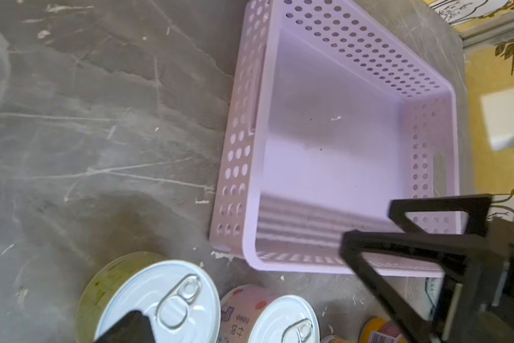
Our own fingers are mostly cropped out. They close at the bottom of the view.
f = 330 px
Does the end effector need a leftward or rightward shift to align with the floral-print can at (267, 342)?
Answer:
I'm going with left.
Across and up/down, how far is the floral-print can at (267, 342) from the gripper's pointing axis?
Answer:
Move 1.1 in left and 6.0 in down.
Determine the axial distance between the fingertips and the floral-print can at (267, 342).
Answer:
Still 3.9 in.
